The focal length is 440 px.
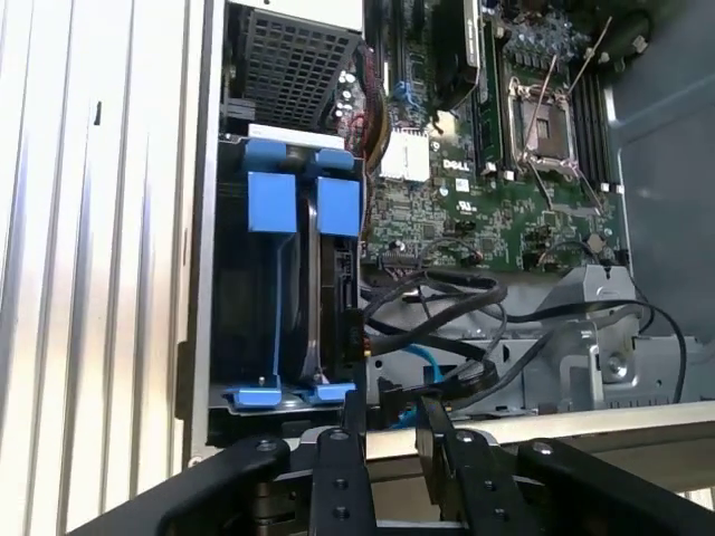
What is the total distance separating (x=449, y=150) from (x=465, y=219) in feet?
0.207

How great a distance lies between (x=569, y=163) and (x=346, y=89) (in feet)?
0.757

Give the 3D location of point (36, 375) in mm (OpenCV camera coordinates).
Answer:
(-207, 66, 282)

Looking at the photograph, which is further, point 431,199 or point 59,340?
point 431,199

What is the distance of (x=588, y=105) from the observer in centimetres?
45.2

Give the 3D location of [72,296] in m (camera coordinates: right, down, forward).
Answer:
(-0.193, 0.015, 0.297)

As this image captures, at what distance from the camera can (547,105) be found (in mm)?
436

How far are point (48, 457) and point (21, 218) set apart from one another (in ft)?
0.517

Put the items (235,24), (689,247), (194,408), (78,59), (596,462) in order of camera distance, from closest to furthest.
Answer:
(596,462) < (194,408) < (235,24) < (78,59) < (689,247)

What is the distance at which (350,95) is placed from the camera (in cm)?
36.2

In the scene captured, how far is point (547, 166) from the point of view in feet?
1.374

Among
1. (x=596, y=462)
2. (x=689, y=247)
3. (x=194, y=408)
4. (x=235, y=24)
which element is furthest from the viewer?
(x=689, y=247)

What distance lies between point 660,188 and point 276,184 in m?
0.396

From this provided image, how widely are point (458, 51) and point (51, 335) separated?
0.355m

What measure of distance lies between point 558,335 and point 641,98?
0.325 meters

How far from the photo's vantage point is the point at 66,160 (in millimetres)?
311

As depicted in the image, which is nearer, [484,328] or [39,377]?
[39,377]

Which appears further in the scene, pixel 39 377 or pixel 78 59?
pixel 78 59

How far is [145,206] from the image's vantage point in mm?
327

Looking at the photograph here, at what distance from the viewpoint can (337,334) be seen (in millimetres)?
194

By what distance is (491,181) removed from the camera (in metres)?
0.401

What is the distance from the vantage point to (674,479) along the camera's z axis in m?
0.224

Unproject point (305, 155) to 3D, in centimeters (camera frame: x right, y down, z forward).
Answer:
(-2.4, -5.4, 20.4)
